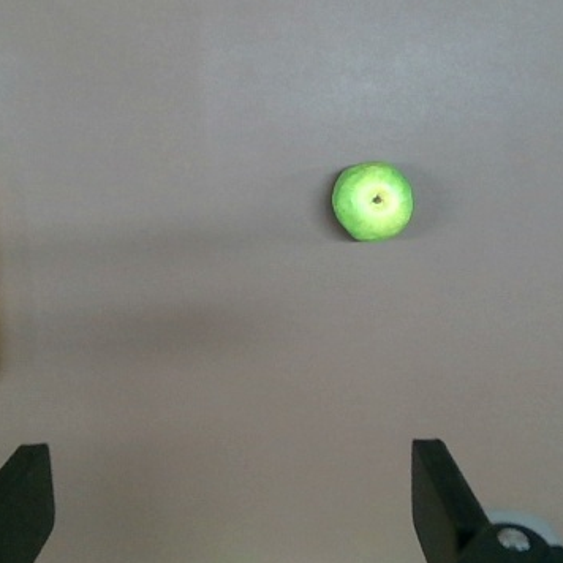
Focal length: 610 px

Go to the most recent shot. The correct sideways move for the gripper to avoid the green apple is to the left.
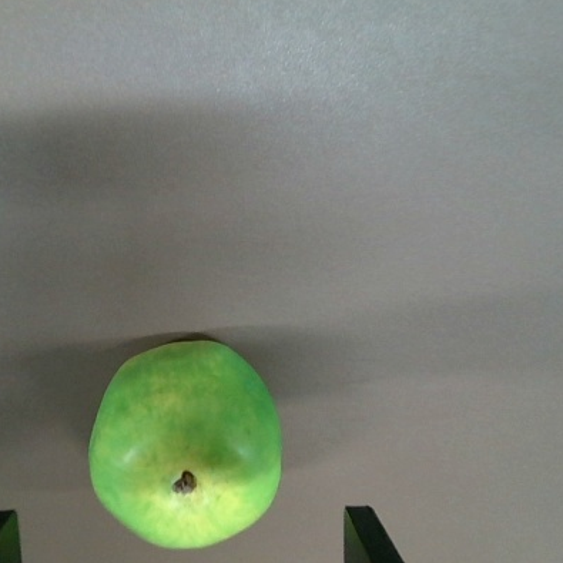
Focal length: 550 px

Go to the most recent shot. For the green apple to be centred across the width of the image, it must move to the right.
